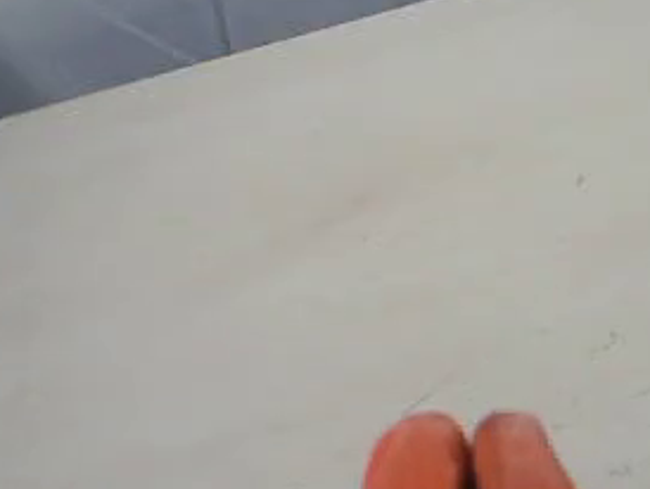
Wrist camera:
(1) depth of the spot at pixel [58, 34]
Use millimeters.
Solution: 763 millimeters
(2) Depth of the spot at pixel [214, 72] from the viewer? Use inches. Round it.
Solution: 27 inches
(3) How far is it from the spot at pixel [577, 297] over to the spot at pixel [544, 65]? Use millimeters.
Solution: 187 millimeters
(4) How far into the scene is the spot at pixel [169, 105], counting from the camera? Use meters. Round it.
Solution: 0.67 meters
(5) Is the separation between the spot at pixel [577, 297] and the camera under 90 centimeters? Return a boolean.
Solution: true
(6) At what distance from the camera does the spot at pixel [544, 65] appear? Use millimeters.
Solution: 569 millimeters
